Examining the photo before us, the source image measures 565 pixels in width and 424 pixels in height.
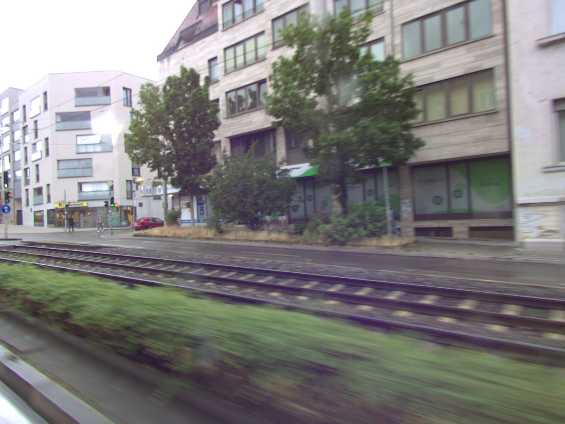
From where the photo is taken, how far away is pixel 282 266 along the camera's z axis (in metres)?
11.1

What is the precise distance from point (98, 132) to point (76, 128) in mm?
2789

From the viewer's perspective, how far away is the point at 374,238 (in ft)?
53.4

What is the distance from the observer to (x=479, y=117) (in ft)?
57.2

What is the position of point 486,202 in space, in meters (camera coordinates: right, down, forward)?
(9.40, -0.41, 18.65)

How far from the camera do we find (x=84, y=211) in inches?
2171

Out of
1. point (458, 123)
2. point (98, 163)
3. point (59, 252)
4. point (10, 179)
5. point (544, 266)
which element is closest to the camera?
point (544, 266)

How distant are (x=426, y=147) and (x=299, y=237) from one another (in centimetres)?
728

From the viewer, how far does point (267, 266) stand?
11012 mm

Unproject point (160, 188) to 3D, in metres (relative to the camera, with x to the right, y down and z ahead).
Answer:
(-10.38, -1.90, 31.89)

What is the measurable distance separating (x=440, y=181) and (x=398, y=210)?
2464 mm

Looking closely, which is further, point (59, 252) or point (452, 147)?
point (452, 147)

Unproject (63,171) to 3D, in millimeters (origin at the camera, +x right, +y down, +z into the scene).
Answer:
(-27108, -4829, 45638)

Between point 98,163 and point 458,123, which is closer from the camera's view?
point 458,123

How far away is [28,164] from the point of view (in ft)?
165

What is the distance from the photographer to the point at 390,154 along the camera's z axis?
53.8ft

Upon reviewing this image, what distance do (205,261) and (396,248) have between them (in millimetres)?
7439

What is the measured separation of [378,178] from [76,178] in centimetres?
3889

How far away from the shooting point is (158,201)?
165ft

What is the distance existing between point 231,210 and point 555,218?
45.6 ft

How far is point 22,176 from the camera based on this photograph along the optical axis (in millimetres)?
51650

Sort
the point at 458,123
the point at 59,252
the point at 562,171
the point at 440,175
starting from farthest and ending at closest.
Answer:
the point at 440,175
the point at 458,123
the point at 59,252
the point at 562,171

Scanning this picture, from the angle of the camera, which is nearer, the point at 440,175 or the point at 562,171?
the point at 562,171
